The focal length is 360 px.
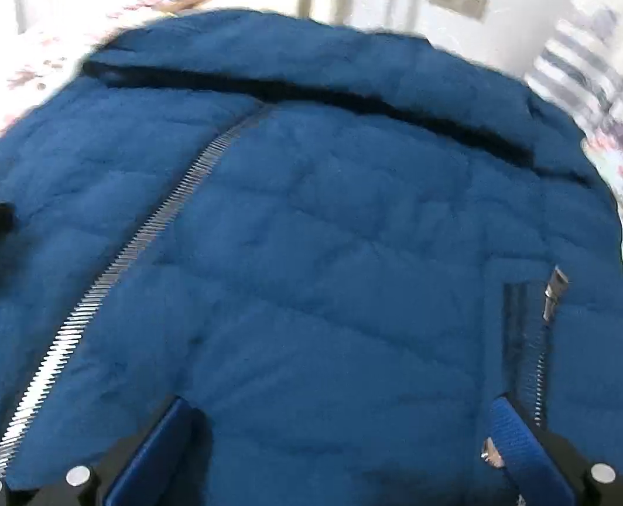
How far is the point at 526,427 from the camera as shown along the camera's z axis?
7.6 centimetres

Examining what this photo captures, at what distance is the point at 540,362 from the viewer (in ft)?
0.420

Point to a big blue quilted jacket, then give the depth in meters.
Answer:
(343, 241), 0.161 meters

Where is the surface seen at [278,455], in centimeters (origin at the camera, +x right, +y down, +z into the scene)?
(-1.1, 6.2, 9.9)

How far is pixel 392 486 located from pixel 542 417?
7.1 centimetres

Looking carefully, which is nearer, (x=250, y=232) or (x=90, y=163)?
(x=250, y=232)

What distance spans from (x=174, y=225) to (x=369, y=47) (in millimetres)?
214

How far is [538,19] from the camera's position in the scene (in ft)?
2.491

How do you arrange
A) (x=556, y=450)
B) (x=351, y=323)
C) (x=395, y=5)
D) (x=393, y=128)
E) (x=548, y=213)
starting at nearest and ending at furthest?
(x=556, y=450) → (x=351, y=323) → (x=548, y=213) → (x=393, y=128) → (x=395, y=5)

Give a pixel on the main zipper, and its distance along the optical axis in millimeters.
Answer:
(97, 291), 135 millimeters

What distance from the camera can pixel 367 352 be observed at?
0.126 m

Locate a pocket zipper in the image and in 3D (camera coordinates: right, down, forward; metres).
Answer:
(540,358), at (0.099, 0.044, 0.129)

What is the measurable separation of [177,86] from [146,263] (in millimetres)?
201

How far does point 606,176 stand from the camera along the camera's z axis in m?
0.295

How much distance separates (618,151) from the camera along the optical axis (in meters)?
0.352

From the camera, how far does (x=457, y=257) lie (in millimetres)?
161

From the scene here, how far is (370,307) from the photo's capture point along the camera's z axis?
0.455 ft

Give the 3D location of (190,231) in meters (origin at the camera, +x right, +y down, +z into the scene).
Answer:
(-0.056, -0.011, 0.161)

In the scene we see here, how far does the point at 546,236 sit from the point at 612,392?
0.314ft

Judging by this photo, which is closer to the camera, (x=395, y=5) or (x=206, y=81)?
(x=206, y=81)

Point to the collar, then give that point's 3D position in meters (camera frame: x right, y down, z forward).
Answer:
(320,89), at (0.005, -0.118, 0.241)
